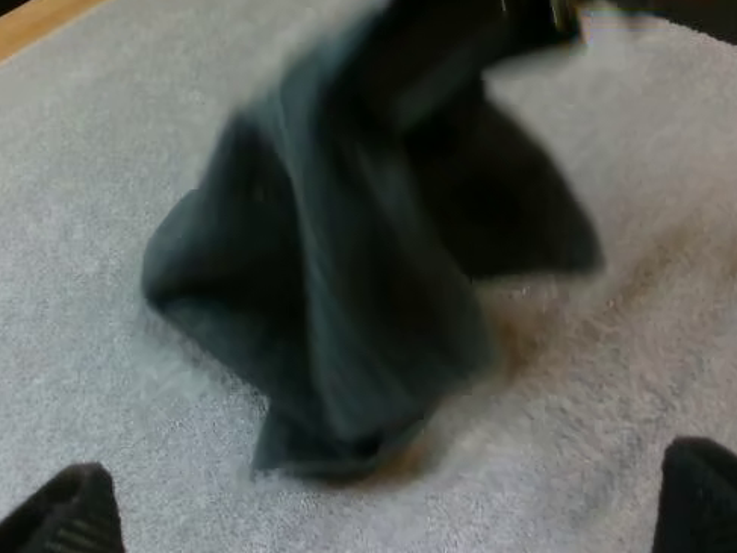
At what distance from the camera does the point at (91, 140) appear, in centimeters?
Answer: 57.9 cm.
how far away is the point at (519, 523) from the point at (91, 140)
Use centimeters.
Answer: 35.5 cm.
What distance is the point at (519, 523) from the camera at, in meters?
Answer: 0.402 m.
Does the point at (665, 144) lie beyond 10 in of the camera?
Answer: Yes.
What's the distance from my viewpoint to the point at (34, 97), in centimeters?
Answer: 60.7 cm.
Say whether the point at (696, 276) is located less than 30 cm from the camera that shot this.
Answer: No.
